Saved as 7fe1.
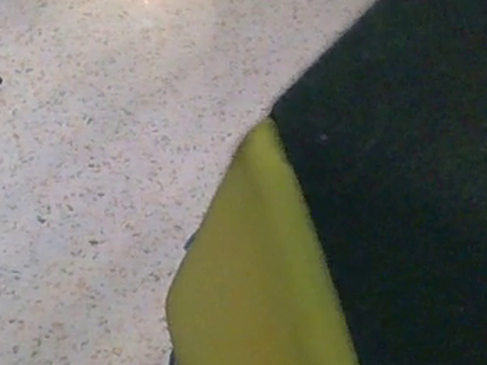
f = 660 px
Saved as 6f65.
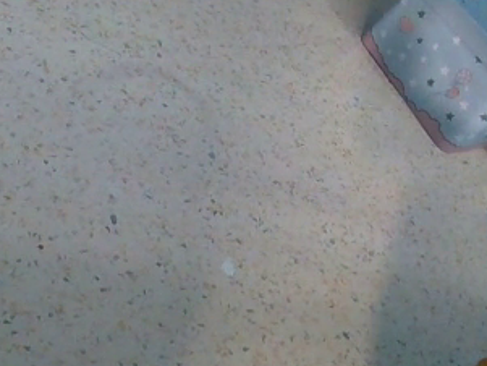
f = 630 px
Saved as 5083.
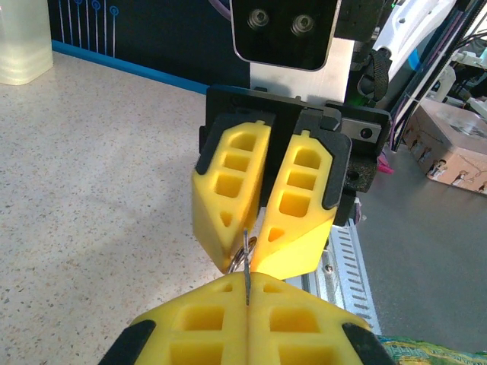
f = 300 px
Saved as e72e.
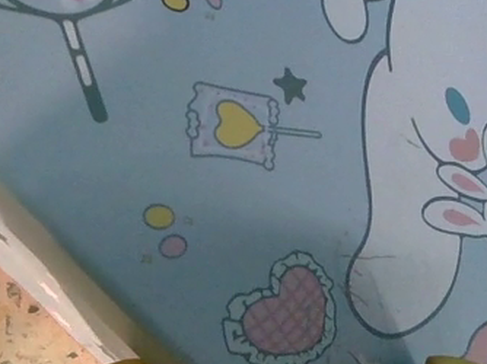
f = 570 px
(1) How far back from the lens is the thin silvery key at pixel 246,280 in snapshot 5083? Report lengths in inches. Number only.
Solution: 3
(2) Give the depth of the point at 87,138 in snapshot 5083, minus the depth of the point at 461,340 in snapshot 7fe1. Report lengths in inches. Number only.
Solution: 15
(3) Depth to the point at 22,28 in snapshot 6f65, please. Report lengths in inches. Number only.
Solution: 13
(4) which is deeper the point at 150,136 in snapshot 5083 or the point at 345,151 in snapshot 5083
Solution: point at 150,136 in snapshot 5083
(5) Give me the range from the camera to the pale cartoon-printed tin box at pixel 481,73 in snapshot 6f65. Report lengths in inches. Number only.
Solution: 19
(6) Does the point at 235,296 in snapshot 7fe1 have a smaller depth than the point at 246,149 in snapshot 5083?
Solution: yes
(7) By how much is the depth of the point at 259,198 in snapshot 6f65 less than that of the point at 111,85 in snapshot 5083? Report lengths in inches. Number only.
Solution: 8
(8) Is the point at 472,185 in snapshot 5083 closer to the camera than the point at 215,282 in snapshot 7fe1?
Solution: no
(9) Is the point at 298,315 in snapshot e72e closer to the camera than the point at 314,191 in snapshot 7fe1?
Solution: no
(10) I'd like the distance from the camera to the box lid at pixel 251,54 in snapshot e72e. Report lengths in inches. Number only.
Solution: 4
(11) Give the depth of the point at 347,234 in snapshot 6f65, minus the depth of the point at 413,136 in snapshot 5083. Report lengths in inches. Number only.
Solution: -12
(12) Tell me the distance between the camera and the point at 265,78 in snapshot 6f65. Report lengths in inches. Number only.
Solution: 17
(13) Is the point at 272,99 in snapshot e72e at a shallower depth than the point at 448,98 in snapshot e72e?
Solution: yes
